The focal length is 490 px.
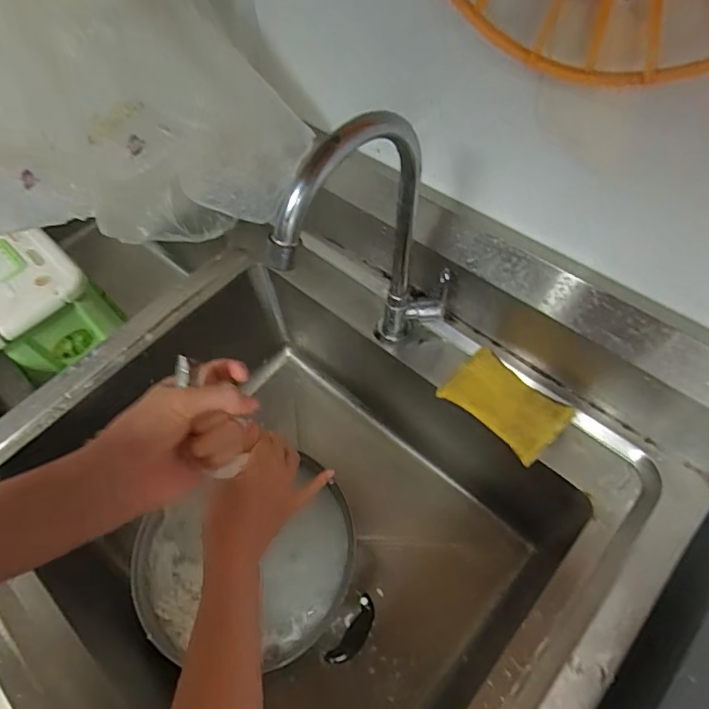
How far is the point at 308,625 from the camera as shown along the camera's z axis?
1.871 ft

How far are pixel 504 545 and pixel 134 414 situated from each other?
52.3 cm

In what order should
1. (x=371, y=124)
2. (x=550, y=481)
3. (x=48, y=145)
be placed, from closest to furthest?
(x=371, y=124) → (x=48, y=145) → (x=550, y=481)

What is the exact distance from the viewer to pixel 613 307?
418mm

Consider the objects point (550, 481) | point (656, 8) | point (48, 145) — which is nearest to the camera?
point (656, 8)

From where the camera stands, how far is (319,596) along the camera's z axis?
1.911 ft

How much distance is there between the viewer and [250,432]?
0.413 metres

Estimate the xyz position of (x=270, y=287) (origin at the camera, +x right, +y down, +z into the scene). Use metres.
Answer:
(-0.116, -0.093, 0.680)

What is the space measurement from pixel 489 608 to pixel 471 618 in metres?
0.025

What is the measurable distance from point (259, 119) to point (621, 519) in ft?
1.658

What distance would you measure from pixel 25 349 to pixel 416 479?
0.664 m

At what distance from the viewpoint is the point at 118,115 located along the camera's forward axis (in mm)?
447

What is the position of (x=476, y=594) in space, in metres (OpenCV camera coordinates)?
(0.152, 0.301, 0.618)

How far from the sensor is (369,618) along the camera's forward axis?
0.565 m

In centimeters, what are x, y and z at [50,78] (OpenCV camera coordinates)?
(-29.0, -26.4, 47.1)

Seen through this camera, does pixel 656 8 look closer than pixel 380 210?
Yes

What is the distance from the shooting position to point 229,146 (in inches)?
19.07

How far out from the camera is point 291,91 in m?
0.572

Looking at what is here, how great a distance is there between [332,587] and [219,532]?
269mm

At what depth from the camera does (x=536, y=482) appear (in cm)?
58.0

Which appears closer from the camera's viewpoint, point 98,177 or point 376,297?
point 98,177

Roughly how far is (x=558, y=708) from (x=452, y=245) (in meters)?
0.400
